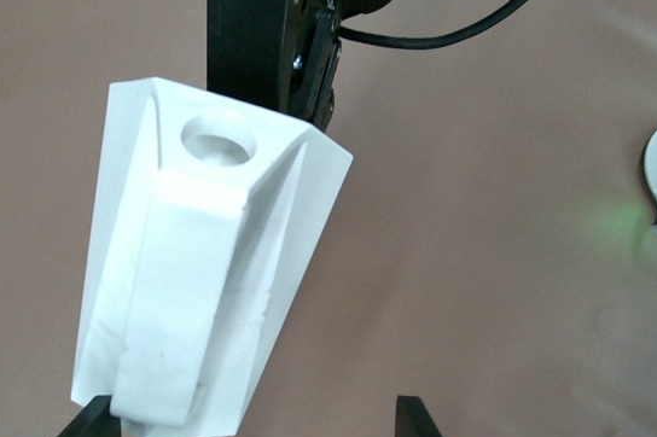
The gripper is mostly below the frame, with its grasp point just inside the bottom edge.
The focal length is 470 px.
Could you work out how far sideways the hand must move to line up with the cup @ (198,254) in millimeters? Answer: Best guess: 14 millimetres to the left.
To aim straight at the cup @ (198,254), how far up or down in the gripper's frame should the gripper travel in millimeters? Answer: Looks like 63 millimetres up.
